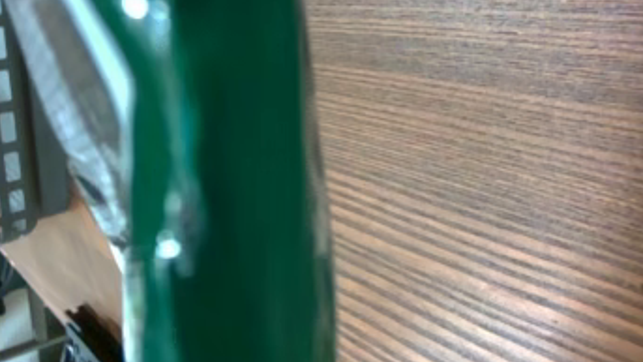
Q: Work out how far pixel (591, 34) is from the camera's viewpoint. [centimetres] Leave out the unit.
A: 18.5
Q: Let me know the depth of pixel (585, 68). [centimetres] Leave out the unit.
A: 18.8
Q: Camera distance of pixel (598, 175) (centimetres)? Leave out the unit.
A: 19.1
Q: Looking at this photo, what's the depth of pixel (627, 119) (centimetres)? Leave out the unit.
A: 18.3
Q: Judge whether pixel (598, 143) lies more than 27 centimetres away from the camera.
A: No
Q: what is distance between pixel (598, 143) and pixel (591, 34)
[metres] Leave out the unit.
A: 0.032
